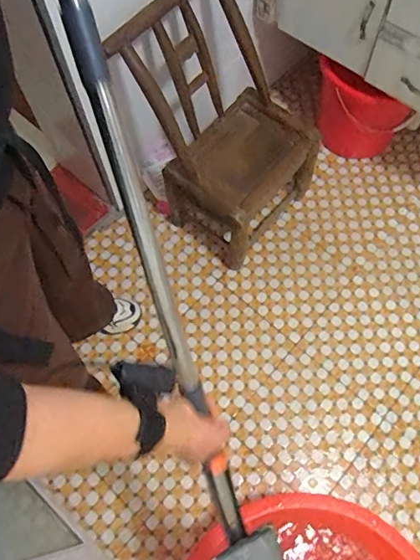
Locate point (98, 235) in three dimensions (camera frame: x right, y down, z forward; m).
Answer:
(-0.366, -0.146, 1.571)

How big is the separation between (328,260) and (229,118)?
54.0 cm

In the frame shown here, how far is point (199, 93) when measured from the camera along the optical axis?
50.82 inches

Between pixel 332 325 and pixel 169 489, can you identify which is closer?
pixel 169 489

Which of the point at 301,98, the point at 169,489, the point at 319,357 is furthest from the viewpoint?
the point at 301,98

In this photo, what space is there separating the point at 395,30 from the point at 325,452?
42.81 inches

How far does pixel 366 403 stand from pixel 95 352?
2.567 ft

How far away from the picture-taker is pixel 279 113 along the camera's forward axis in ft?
4.42

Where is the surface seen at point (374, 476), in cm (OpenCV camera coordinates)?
(43.2, 51.6, 126.0)

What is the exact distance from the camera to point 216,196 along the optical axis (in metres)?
1.25

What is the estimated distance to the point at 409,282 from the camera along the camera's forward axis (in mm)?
1482

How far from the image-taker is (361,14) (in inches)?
45.39

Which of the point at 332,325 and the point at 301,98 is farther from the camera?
the point at 301,98

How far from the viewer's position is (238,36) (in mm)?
1221

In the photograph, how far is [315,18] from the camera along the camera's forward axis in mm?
1265

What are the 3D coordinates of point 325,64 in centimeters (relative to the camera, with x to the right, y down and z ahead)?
(34.6, -64.7, 140.2)

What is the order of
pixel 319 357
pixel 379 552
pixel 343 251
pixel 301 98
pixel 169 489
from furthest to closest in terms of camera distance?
pixel 301 98, pixel 343 251, pixel 319 357, pixel 169 489, pixel 379 552

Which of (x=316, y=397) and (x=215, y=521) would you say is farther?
(x=316, y=397)

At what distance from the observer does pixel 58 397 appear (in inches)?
17.75

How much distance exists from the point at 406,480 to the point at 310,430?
0.27 metres

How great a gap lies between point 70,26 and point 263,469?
3.764ft

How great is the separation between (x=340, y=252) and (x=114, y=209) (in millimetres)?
757

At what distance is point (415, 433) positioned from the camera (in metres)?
1.30
